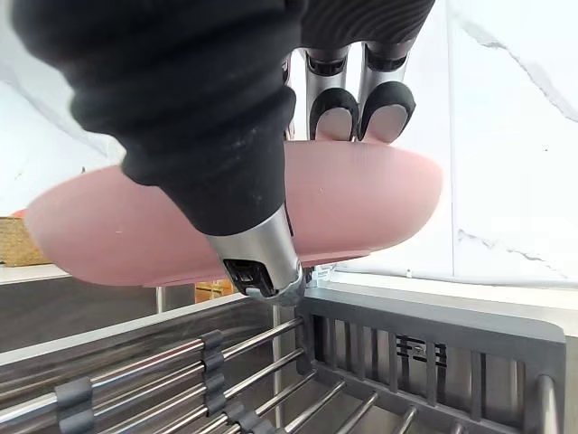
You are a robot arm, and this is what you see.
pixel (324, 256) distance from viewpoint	116 mm
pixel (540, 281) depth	288 mm
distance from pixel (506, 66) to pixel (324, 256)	404 mm
